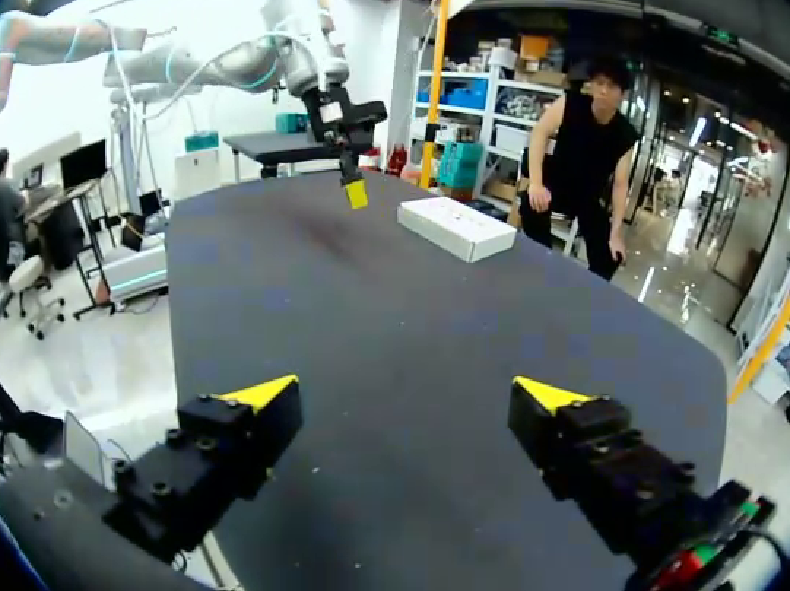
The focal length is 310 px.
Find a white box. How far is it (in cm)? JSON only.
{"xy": [450, 225], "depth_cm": 56.3}
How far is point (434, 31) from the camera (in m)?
3.119
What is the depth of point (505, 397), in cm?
28.0
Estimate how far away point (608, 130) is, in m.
1.105
